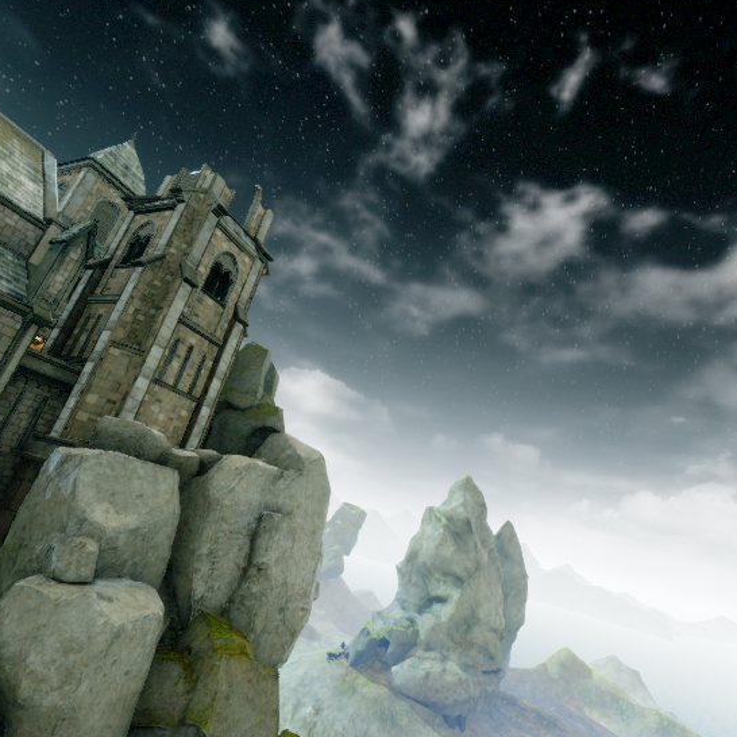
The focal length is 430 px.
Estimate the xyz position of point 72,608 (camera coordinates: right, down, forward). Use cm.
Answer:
(-908, 740, 1375)

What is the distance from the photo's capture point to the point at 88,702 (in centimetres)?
1266

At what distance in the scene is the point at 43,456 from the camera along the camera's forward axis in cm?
1890

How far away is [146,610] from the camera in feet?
48.3

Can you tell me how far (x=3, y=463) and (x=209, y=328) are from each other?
10818mm

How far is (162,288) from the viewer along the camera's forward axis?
75.2 feet

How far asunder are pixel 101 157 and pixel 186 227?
17459 mm

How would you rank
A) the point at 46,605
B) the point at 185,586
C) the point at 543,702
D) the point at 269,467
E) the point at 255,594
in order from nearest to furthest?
the point at 46,605 < the point at 185,586 < the point at 255,594 < the point at 269,467 < the point at 543,702

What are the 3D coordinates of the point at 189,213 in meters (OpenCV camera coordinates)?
(-9.80, -8.52, 24.49)

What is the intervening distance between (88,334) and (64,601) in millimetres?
13585

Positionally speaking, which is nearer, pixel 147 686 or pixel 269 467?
pixel 147 686

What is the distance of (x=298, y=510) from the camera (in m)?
23.0

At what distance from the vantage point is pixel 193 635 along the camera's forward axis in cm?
1745

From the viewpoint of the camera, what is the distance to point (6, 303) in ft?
60.2

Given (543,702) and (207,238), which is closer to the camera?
(207,238)

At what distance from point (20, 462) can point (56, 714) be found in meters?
11.2

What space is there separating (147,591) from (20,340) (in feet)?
37.7

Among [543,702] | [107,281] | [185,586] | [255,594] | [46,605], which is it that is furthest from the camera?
[543,702]

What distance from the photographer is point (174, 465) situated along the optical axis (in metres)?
19.9

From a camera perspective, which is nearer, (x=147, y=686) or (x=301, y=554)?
(x=147, y=686)

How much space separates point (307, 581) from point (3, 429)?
15.4m

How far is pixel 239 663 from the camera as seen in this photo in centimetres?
1656

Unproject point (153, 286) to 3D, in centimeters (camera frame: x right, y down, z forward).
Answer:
(-1096, -416, 2278)
